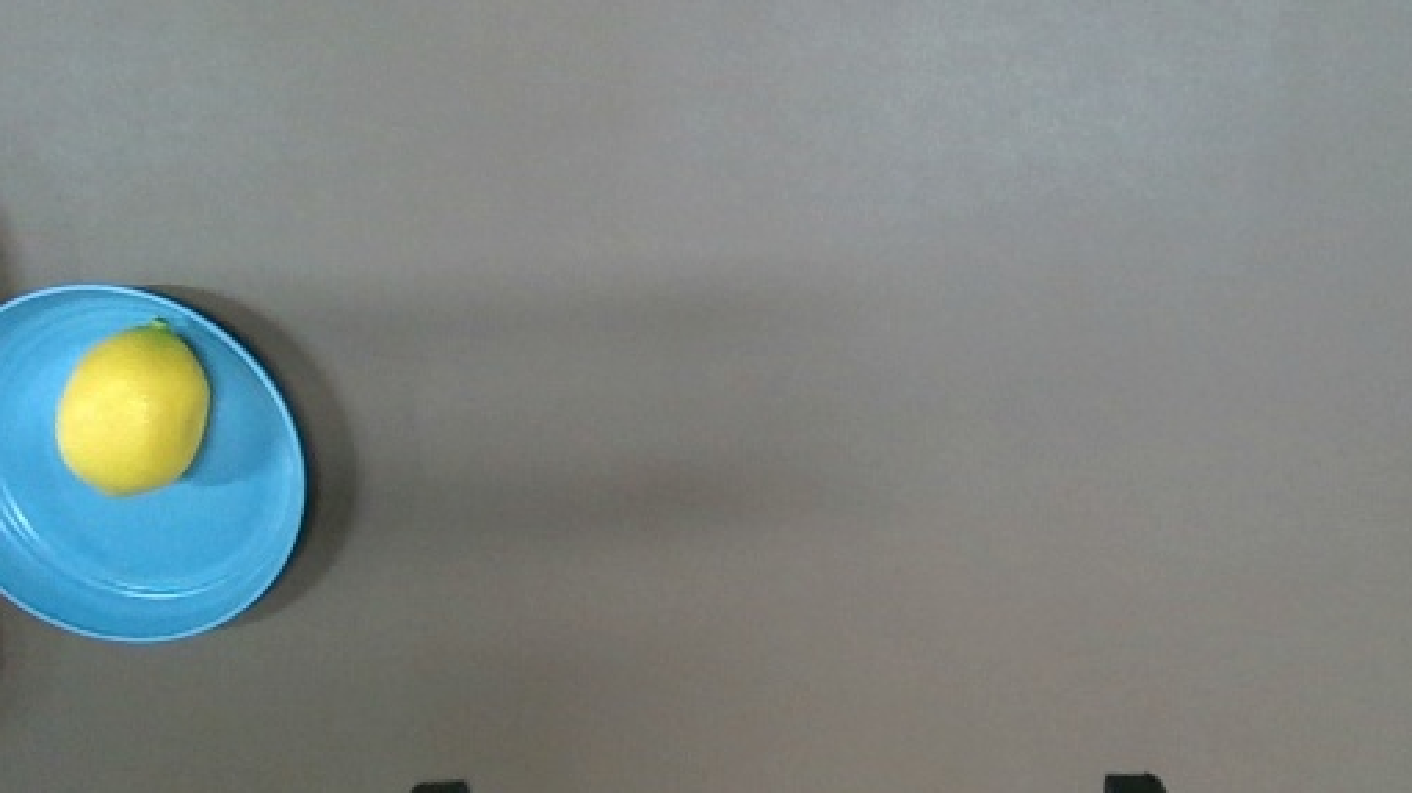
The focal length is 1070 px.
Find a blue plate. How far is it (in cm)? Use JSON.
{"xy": [225, 548], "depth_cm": 59.3}
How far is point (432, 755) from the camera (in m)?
0.63
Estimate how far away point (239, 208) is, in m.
0.57
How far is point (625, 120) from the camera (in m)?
0.56
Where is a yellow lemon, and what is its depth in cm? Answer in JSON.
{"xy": [131, 410], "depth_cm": 52.7}
